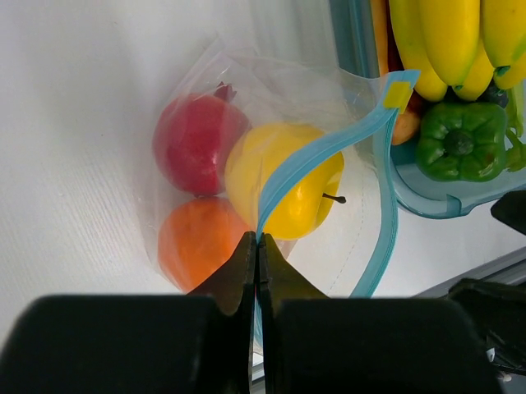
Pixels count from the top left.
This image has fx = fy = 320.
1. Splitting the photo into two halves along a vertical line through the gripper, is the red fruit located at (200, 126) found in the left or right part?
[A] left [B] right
[A] left
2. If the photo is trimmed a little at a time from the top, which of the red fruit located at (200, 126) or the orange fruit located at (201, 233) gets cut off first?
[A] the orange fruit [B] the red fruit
[B] the red fruit
